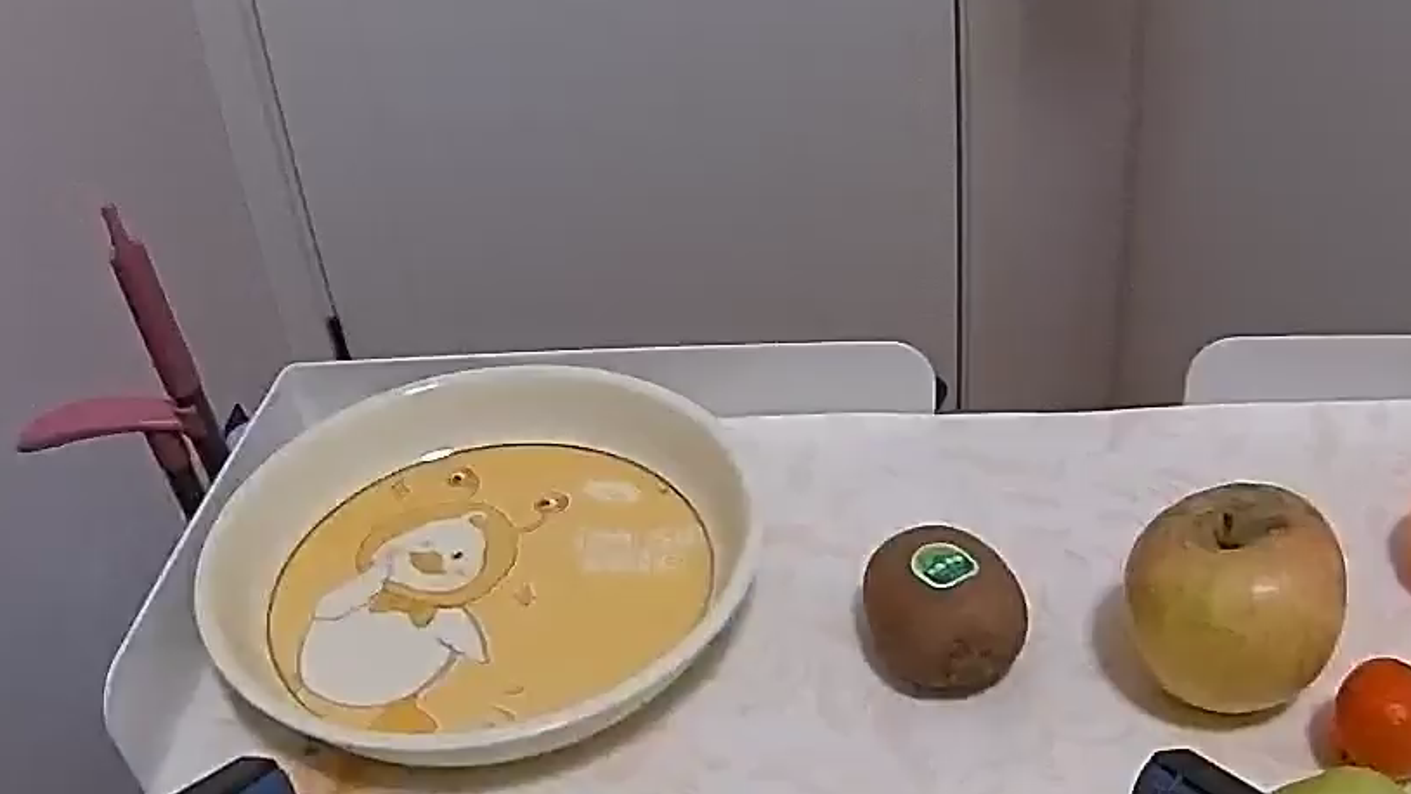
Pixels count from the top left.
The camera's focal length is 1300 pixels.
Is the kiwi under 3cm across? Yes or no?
no
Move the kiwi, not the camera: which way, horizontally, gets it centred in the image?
left
